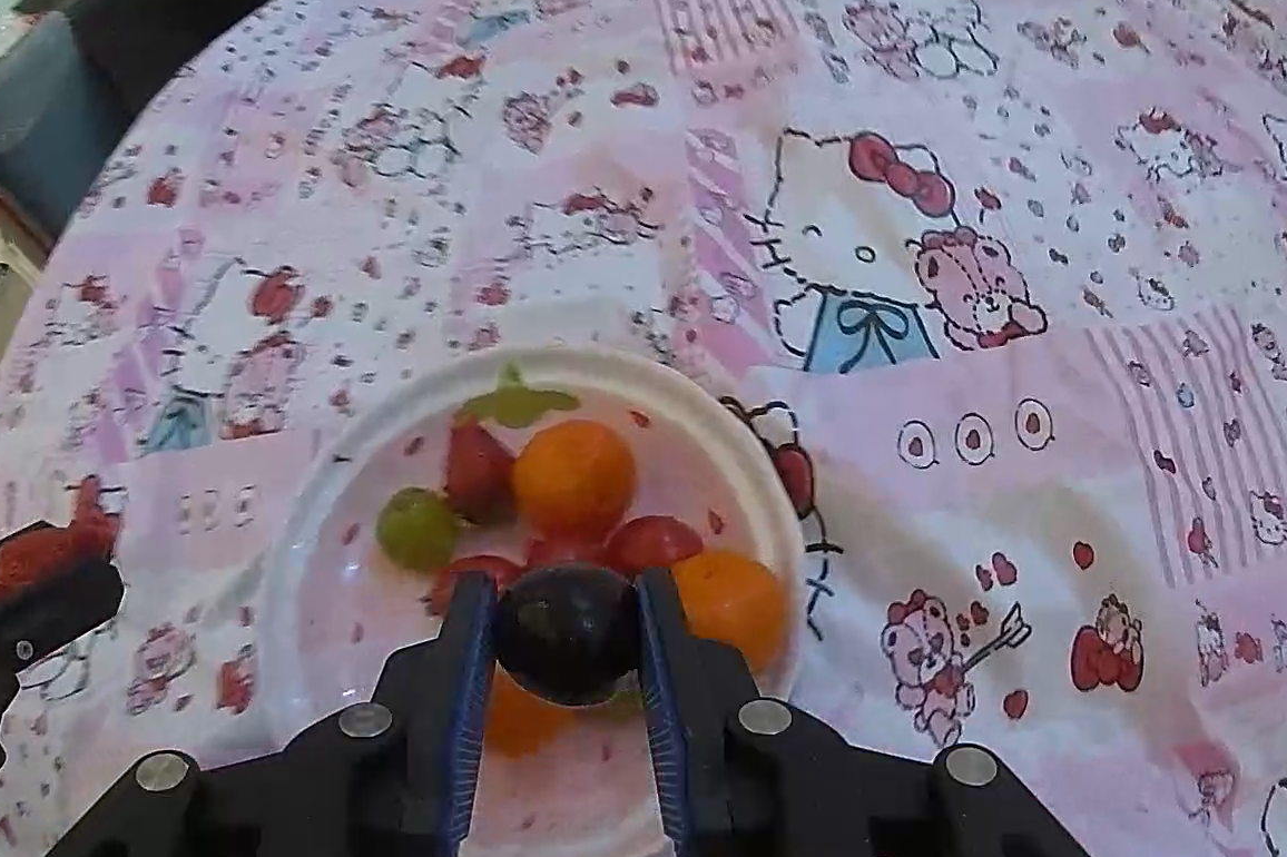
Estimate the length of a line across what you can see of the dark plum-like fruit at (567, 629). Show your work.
Real size ≈ 2.5 cm
Opposite edges: (567, 564), (567, 706)
Size in pixels = 706 - 564 = 142 px
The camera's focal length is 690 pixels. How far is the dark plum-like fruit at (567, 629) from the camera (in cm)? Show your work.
Distance = focal length * real size / size in pixels = 690 * 2.5 / 142 = 12.1 cm
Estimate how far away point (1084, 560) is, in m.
0.17
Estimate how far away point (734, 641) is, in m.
0.17
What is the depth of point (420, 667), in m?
0.09
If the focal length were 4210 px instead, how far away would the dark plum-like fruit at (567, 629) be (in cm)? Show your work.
Distance = focal length * real size / size in pixels = 4210 * 2.5 / 142 = 74.1 cm
